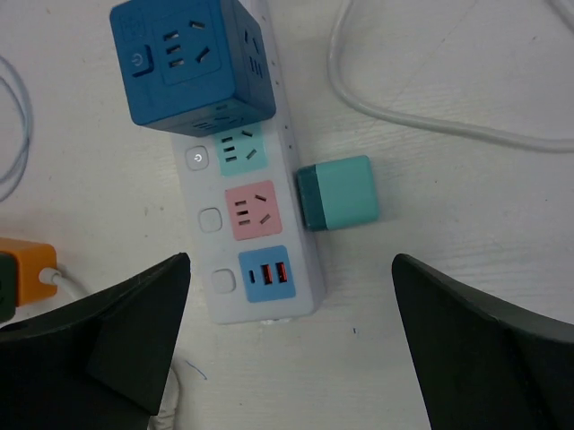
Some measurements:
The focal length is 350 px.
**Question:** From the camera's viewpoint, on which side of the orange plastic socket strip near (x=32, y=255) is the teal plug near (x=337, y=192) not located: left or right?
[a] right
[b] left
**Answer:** b

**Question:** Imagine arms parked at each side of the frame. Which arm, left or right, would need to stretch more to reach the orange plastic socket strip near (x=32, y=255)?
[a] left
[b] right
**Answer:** b

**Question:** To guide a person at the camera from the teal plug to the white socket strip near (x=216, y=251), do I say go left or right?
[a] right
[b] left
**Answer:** b

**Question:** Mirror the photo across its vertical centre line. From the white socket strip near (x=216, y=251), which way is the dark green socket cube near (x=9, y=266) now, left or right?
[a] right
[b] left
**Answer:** a

